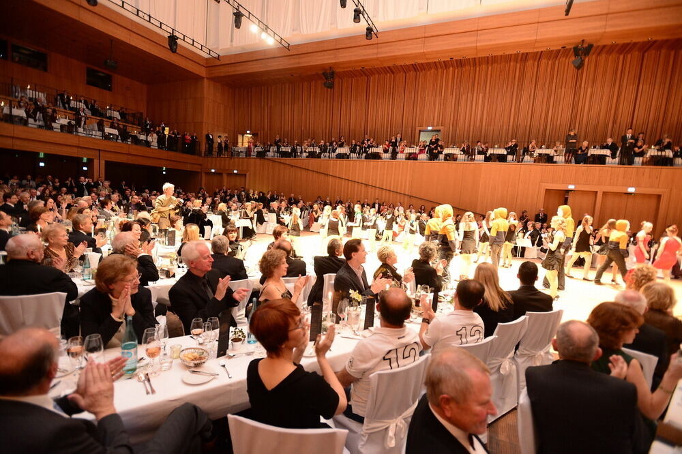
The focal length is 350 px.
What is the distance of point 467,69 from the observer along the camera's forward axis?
16516 mm

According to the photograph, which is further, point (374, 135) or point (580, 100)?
point (374, 135)

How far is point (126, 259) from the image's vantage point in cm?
236

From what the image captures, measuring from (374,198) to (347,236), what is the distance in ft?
11.3

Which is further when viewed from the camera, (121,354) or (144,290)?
(144,290)

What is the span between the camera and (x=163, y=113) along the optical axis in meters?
20.8

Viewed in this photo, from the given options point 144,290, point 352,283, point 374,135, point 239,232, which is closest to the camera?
point 144,290

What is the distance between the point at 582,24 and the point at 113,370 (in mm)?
15591

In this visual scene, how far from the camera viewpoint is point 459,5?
13.1 meters

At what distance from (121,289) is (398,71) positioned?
1819cm

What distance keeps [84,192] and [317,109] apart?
474 inches

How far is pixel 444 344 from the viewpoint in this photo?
2.51 meters

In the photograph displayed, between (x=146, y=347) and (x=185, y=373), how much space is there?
0.93 ft

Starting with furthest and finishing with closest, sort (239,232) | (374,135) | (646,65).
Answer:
(374,135) > (646,65) > (239,232)

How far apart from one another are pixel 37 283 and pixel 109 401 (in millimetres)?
2257

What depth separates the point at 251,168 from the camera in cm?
1917

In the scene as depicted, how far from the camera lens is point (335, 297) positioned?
3426 millimetres

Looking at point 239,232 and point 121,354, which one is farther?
point 239,232

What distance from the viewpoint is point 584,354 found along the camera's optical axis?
1.70 metres

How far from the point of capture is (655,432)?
79.4 inches

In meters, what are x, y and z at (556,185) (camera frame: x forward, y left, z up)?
(12.69, -7.80, 1.52)

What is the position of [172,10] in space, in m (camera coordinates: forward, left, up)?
(16.02, 7.67, 9.88)

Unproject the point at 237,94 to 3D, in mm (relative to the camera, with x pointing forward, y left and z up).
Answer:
(21391, 6294, 8081)
